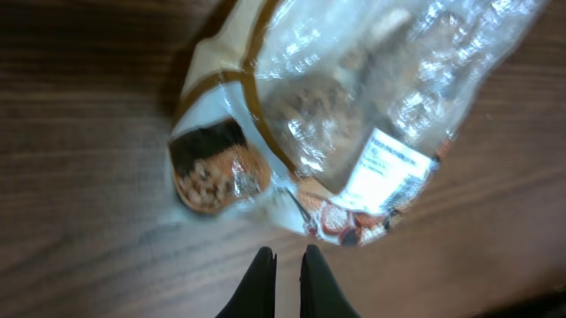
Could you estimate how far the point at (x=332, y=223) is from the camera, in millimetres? Around 147 mm
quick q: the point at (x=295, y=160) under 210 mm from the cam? Yes
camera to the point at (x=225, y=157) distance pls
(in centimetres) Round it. Around 10 cm
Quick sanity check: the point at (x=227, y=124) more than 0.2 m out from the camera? No
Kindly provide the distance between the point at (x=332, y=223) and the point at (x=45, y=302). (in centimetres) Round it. Around 15 cm
